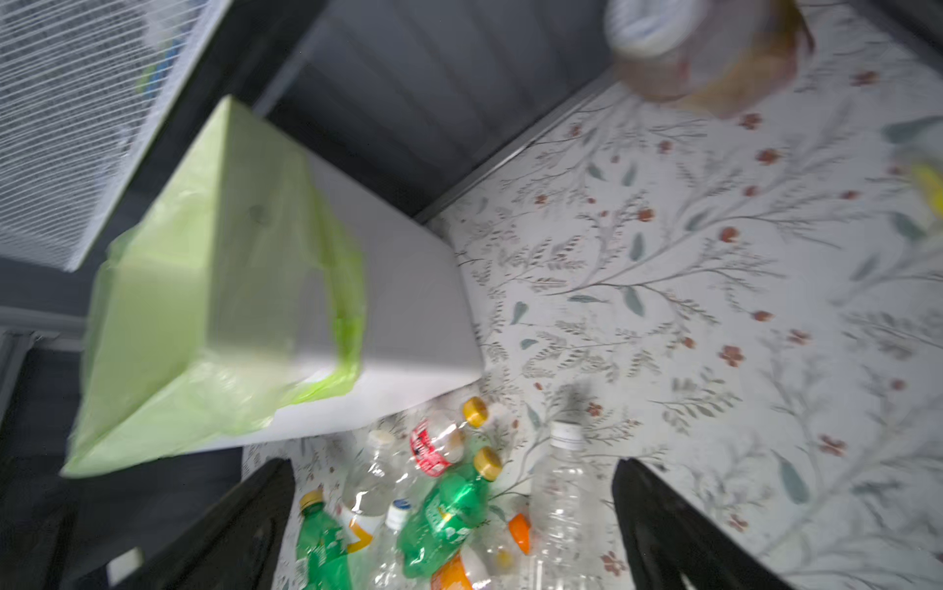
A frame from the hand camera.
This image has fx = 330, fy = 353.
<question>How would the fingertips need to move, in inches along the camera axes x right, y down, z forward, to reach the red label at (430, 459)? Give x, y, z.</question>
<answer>(-1.1, 5.4, 11.4)</answer>
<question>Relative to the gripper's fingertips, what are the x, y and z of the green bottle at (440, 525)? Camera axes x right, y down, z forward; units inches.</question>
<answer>(-0.6, 7.4, 10.2)</answer>
